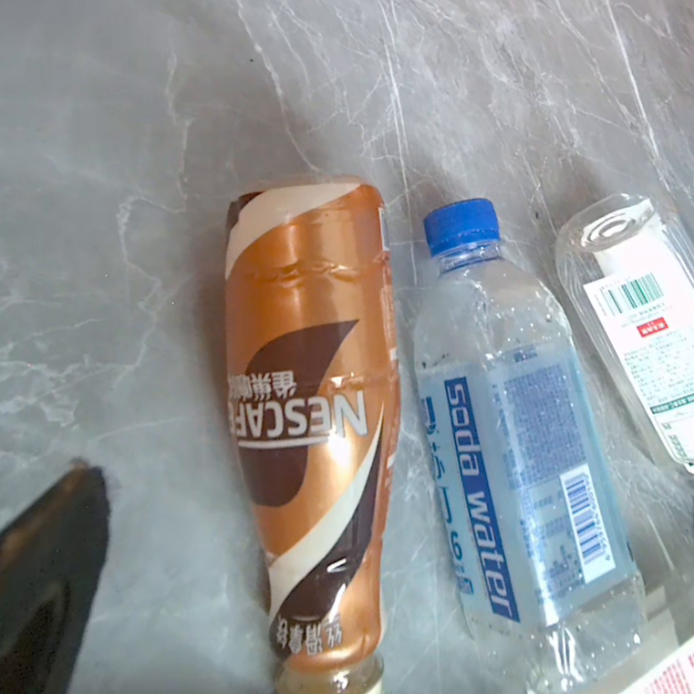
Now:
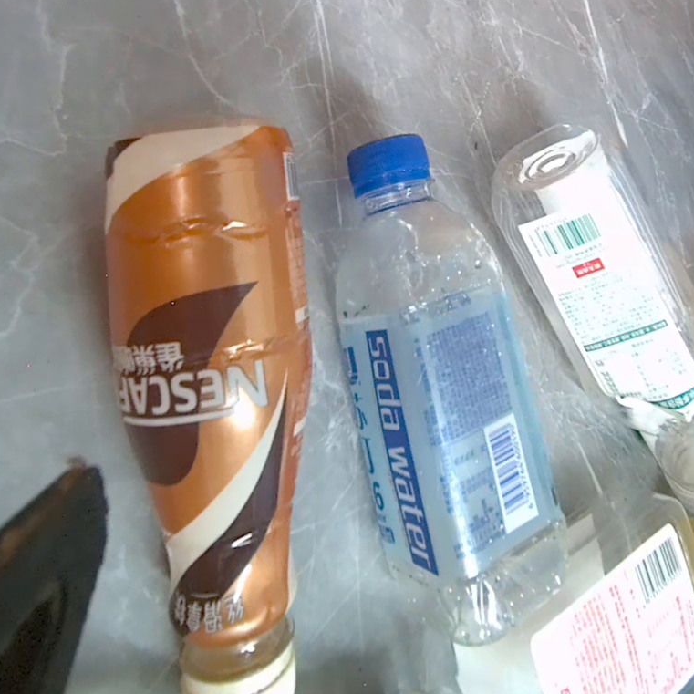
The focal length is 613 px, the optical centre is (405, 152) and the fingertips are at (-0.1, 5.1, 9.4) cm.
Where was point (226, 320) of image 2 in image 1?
[332, 352]
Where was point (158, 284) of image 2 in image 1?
[273, 319]
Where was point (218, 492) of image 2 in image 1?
[321, 515]
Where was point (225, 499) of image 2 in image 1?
[327, 523]
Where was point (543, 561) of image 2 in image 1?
[621, 617]
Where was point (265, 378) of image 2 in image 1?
[365, 409]
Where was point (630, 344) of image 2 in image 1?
out of view
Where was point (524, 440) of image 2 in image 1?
[598, 492]
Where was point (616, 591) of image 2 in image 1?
out of view
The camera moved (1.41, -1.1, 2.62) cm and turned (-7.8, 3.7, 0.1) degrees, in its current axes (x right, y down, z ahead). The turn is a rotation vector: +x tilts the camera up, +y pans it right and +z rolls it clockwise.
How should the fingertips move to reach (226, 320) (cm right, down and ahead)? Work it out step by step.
Match in image 1: (332, 352)
Lens distortion: small
Corrected for the turn = (332, 352) rotated by (7.8, -3.7, -0.1) degrees = (295, 265)
Shift in x = 295 − 226 = 69 px
Pixels from centre = 295 − 405 = -110 px
Depth = (focal length × move right − pixels from centre × move ahead) / shift = (613 × 1.41 − (-110) × 2.62) / 69 = (864.33 − (-288.2)) / 69 = 1152.53 / 69 = 16.7 cm
Right of the camera ≈ -4.9 cm
Down from the camera ≈ 4.3 cm
From the fingertips = (right, down, depth) − fingertips = (-4.9, 4.3, 16.7) − (-0.1, 5.1, 9.4) = (-4.8, -0.8, 7.3) cm
Between the fingers? no
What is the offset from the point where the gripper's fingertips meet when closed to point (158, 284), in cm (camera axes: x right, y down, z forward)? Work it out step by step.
Match in image 1: (273, 319)
Lens distortion: small
Corrected for the turn = (273, 319) rotated by (7.8, -3.7, -0.1) degrees = (235, 234)
Shift in x = 235 − 158 = 77 px
Pixels from centre = 235 − 405 = -170 px
Depth = (focal length × move right − pixels from centre × move ahead) / shift = (613 × 1.41 − (-170) × 2.62) / 77 = (864.33 − (-445.4)) / 77 = 1309.73 / 77 = 17.0 cm
Right of the camera ≈ -6.8 cm
Down from the camera ≈ 3.4 cm
From the fingertips = (right, down, depth) − fingertips = (-6.8, 3.4, 17.0) − (-0.1, 5.1, 9.4) = (-6.7, -1.7, 7.6) cm
Between the fingers? no
